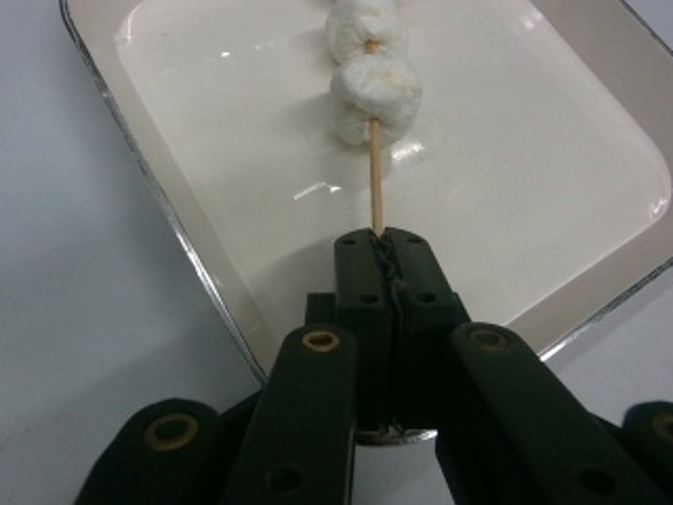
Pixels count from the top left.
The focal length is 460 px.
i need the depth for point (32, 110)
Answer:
Point (32, 110) sits about 122 mm away.
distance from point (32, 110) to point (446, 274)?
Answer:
120 mm or so.
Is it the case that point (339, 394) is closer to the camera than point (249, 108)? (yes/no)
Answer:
yes
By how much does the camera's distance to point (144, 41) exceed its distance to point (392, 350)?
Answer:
Approximately 58 mm.
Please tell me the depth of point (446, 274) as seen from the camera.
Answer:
It's about 121 mm away.
